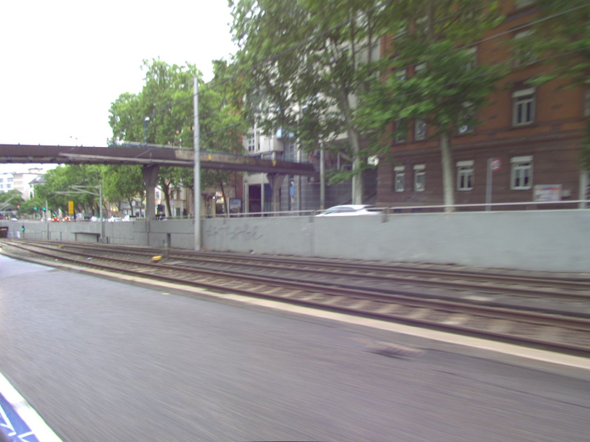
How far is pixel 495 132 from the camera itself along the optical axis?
23.4 metres

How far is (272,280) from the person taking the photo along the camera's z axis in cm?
1095

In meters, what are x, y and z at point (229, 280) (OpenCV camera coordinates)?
(-2.00, 1.76, 11.24)

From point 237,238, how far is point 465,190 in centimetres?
1614

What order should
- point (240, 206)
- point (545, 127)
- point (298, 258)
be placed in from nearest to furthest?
point (298, 258) → point (545, 127) → point (240, 206)

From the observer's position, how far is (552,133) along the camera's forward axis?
830 inches

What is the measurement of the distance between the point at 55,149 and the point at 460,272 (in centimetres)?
2316

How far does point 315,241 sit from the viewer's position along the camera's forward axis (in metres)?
15.4

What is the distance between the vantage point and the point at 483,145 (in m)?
23.9

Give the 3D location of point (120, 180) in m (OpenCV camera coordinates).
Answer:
(-26.05, -5.91, 54.22)

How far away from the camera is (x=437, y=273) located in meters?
10.1

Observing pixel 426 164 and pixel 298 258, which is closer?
pixel 298 258

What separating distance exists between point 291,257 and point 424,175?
15.8 meters

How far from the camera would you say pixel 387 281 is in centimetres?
946

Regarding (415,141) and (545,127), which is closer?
(545,127)

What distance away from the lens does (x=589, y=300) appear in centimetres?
678

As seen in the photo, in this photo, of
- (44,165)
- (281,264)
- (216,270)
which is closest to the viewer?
(216,270)

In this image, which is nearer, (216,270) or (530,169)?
(216,270)

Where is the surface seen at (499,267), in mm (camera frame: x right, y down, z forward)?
(5897, 1318, 10751)

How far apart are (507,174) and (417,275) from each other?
16455mm

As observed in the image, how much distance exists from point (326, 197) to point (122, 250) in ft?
65.9

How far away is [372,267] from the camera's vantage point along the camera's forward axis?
40.6 ft

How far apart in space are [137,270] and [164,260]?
249 cm
